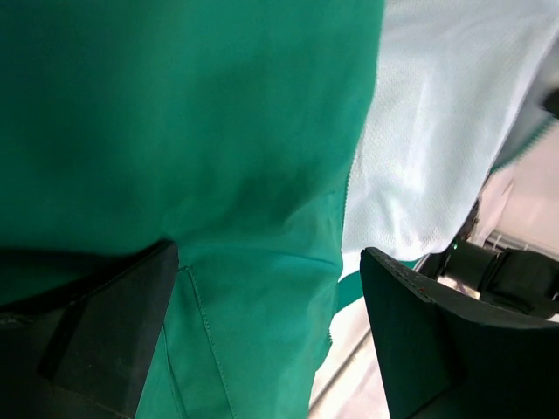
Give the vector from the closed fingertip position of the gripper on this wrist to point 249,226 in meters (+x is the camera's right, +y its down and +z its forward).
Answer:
(-0.008, -0.010, 0.011)

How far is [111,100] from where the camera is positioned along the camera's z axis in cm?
10.1

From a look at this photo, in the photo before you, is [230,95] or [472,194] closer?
[230,95]

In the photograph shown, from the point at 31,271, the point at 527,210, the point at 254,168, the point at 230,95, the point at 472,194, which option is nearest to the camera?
the point at 31,271

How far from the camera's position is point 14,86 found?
0.284 ft

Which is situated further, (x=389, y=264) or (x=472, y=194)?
(x=472, y=194)

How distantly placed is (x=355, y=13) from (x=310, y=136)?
5.8 cm

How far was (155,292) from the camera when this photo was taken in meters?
0.13

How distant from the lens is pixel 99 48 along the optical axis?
0.09 m

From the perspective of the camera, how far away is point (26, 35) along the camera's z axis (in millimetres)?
83

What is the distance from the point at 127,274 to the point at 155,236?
0.03 meters

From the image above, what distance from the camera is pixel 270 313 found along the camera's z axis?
18.6 cm

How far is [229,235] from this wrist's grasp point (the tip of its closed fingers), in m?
0.02

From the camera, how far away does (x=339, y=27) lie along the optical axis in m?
0.15

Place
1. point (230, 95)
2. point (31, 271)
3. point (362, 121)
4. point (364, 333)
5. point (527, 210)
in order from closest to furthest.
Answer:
point (31, 271) < point (230, 95) < point (362, 121) < point (364, 333) < point (527, 210)

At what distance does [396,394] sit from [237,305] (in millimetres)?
89

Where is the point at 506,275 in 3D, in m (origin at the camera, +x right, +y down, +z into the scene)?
(0.299, 0.083, 0.448)

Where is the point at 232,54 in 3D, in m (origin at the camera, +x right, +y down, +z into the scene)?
(-0.017, -0.057, 0.124)

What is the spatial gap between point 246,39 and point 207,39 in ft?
0.06

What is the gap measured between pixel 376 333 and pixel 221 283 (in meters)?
0.07

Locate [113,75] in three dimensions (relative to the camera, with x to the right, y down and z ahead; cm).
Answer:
(-4.8, -4.0, 9.9)

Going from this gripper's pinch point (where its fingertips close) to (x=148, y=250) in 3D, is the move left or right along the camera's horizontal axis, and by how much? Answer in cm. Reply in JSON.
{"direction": "left", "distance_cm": 4.4}

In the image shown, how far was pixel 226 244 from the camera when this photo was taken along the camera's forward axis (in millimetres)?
158

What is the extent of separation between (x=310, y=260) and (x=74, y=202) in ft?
0.41

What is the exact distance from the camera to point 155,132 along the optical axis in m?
0.11

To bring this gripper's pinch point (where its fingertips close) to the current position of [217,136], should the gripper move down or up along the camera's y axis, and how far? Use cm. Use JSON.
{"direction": "up", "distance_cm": 4.6}

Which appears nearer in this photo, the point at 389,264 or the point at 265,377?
the point at 389,264
